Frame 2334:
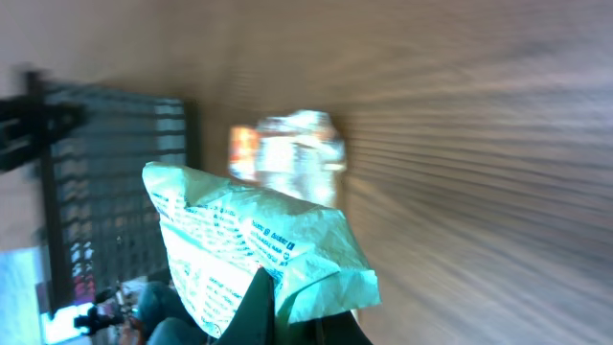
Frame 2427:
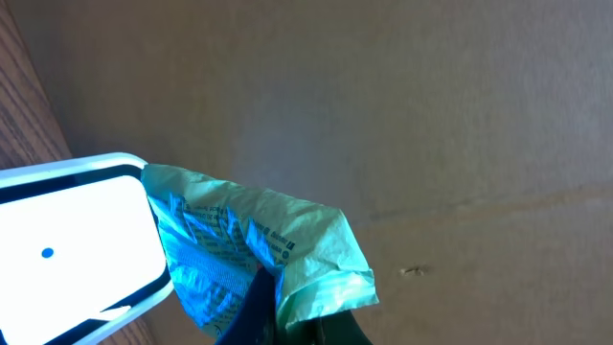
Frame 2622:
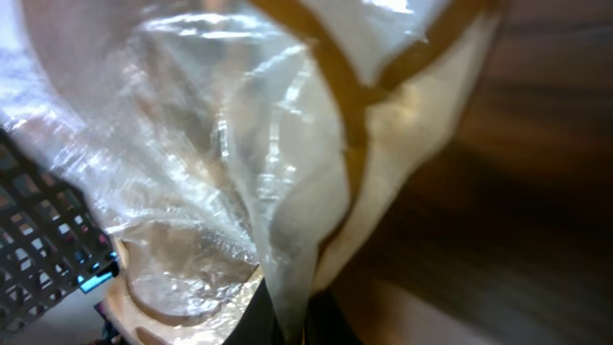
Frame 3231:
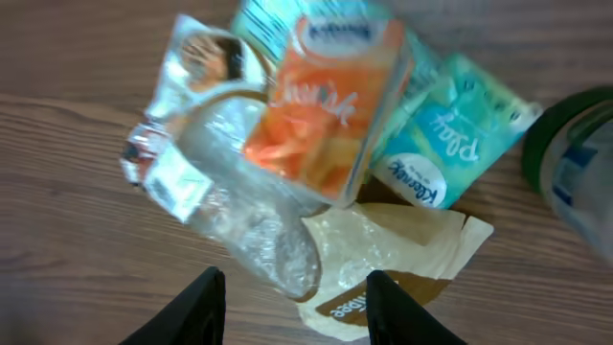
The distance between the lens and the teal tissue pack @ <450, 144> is 15 cm.
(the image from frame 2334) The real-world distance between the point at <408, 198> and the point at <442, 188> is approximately 3 cm.
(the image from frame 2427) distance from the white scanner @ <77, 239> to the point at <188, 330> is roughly 16 cm
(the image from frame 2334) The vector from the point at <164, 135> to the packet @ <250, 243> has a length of 57 cm.
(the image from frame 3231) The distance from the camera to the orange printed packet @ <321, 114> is 12 cm.
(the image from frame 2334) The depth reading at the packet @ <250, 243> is 10 cm.
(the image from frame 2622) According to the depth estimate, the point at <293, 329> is 7 cm from the camera.
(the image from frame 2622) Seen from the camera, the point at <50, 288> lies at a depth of 38 cm.
